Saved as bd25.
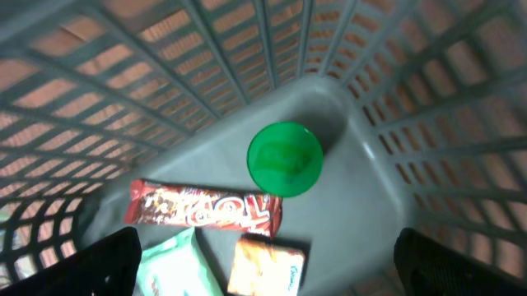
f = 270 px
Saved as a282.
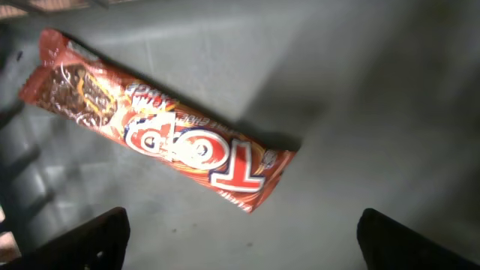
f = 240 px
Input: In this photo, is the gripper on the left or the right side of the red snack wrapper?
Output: Right
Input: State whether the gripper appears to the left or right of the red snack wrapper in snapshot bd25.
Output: Right
